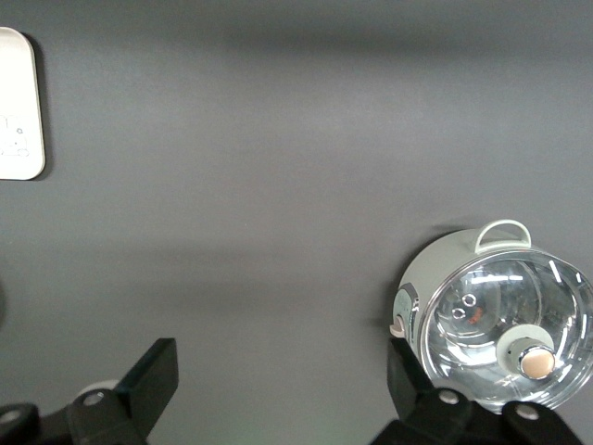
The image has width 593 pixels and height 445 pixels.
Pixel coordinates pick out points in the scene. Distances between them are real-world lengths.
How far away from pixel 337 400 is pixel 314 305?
0.600ft

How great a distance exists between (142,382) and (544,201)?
62.2 centimetres

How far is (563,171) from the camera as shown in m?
0.546

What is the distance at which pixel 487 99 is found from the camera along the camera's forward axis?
52.8cm

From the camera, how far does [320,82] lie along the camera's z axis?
529 mm

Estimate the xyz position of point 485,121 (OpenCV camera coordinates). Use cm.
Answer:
(28.1, -15.3, 53.4)

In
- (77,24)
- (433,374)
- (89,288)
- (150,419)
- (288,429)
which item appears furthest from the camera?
(288,429)

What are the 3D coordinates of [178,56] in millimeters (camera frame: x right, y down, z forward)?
(-178, -248, 526)

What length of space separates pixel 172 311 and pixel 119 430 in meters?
0.550

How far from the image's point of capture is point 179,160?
555 mm

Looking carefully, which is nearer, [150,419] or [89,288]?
[150,419]

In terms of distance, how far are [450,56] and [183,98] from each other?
0.399m

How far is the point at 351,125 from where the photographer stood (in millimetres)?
539

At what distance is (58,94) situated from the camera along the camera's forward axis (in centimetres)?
54.1

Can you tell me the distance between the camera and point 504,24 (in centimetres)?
50.8

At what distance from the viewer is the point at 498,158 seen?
1.785ft

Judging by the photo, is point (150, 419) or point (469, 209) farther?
point (469, 209)

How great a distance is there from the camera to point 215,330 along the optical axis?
608 millimetres

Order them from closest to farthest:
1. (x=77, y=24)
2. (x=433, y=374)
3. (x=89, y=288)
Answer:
1. (x=433, y=374)
2. (x=77, y=24)
3. (x=89, y=288)

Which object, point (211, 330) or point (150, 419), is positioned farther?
point (211, 330)

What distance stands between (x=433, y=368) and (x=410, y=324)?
0.067 metres

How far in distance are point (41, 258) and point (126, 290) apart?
150mm

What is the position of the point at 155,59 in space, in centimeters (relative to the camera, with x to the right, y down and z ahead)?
(-21.3, -24.4, 52.8)
